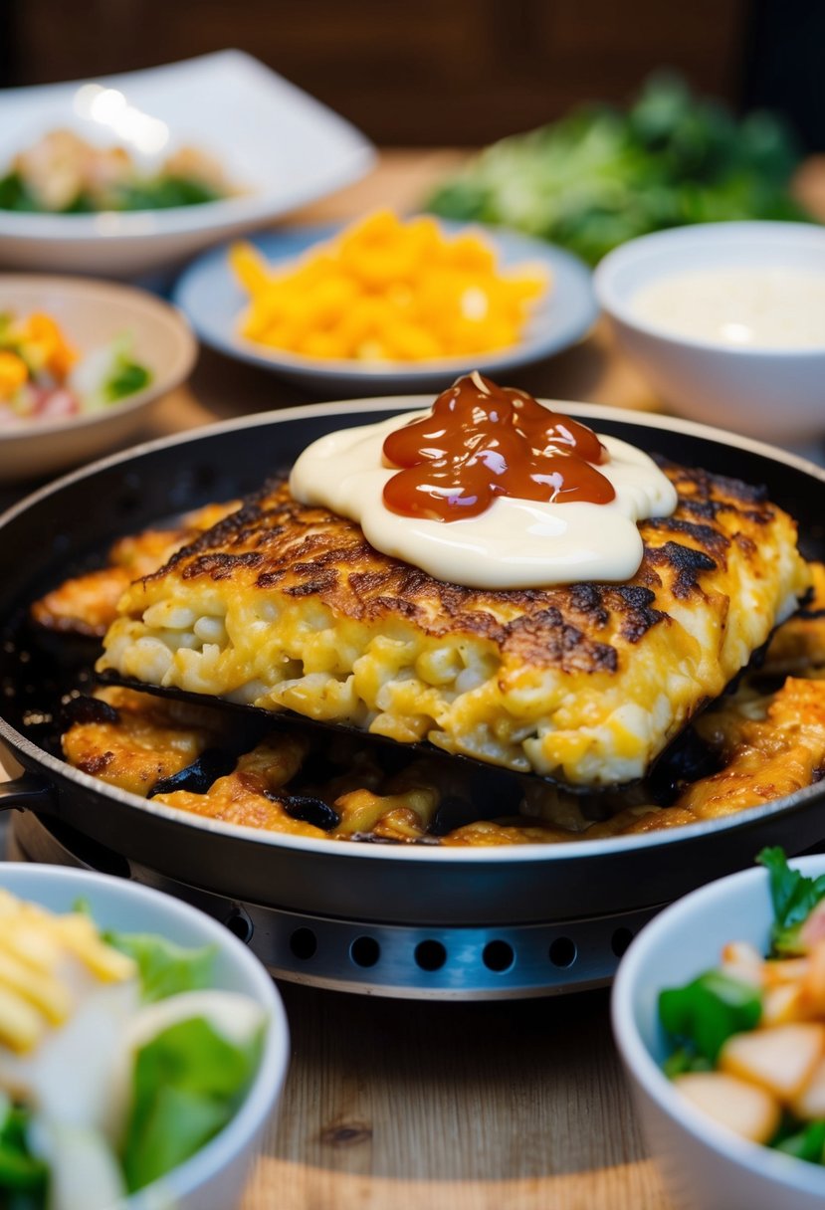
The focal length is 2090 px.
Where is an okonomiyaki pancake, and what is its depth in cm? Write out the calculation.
Position in the image: (471, 643)
Opposite edges: (107, 633), (795, 609)
Size in pixels = sqrt((795 - 107)^2 + (633 - 609)^2) = 688 px
True size ≈ 19.8 cm
Distance = focal length * true size / size in pixels = 2090 * 19.8 / 688 = 60.1 cm
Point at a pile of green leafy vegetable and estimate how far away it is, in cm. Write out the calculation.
Position in the image: (628, 172)
Opposite edges: (428, 197), (798, 150)
Size in pixels = sqrt((798 - 428)^2 + (197 - 150)^2) = 373 px
True size ≈ 19.8 cm
Distance = focal length * true size / size in pixels = 2090 * 19.8 / 373 = 110.9 cm
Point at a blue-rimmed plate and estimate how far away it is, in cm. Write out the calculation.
Position in the image: (363, 378)
Opposite edges: (189, 315), (595, 315)
Size in pixels = 595 - 189 = 406 px
True size ≈ 18.4 cm
Distance = focal length * true size / size in pixels = 2090 * 18.4 / 406 = 94.7 cm
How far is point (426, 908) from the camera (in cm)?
55.7
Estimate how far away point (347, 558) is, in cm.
61.8
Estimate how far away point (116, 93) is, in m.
1.176
